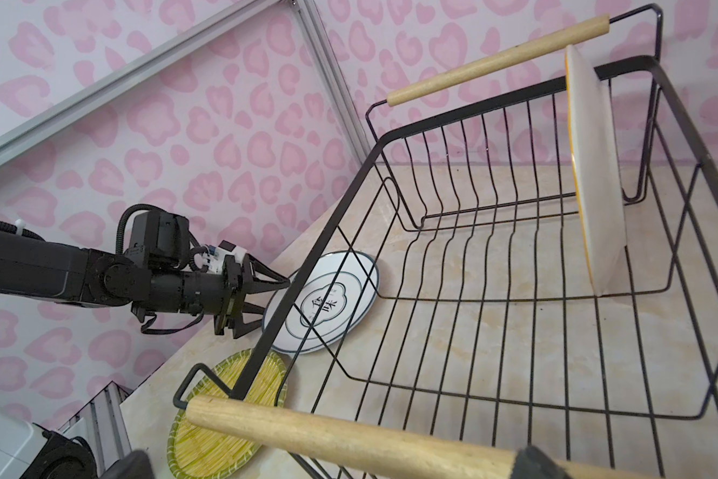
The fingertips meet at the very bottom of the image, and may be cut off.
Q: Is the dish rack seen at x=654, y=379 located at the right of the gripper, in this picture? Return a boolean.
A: true
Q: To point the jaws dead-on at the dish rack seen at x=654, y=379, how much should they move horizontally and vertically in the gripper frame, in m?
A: right: 0.273 m / down: 0.127 m
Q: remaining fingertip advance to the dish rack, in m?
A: 0.163 m
